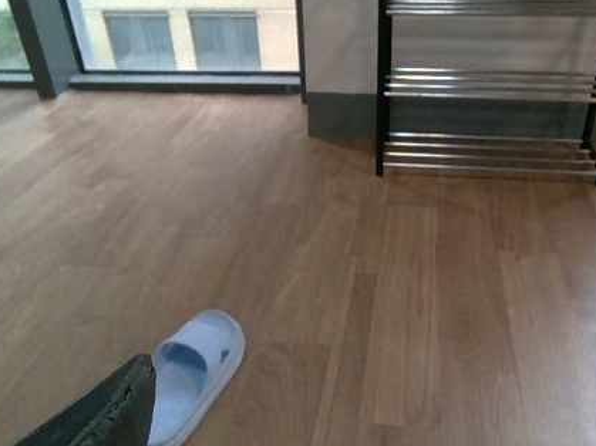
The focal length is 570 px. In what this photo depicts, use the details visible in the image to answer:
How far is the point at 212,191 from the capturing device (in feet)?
4.121

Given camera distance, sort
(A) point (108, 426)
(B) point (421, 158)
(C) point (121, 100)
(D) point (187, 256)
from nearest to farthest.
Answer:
(A) point (108, 426), (D) point (187, 256), (B) point (421, 158), (C) point (121, 100)

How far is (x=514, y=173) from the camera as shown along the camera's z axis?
1268mm

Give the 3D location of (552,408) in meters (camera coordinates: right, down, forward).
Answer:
(0.326, 0.238, 0.689)

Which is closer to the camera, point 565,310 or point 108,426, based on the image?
point 108,426

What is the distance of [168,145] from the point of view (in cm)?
149.1

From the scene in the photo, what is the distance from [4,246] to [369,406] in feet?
2.550

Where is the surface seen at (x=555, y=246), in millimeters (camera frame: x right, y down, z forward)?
(474, 43, 1006)

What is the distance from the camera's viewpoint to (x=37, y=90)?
1.896 m

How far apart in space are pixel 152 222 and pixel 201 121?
559 millimetres

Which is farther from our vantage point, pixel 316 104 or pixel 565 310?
pixel 316 104

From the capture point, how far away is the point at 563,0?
1.188m

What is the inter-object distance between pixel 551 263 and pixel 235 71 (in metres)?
1.285

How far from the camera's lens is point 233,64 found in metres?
1.946

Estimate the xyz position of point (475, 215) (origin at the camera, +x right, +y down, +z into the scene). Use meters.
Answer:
(0.357, -0.016, 1.116)

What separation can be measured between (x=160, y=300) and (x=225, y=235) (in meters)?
0.211

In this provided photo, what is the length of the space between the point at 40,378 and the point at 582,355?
760mm

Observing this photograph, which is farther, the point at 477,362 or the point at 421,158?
the point at 421,158

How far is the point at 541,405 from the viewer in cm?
69.5

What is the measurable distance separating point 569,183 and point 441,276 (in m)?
0.479

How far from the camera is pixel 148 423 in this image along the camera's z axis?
0.323ft

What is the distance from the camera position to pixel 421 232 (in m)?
1.067

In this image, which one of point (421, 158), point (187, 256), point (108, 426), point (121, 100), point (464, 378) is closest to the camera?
point (108, 426)
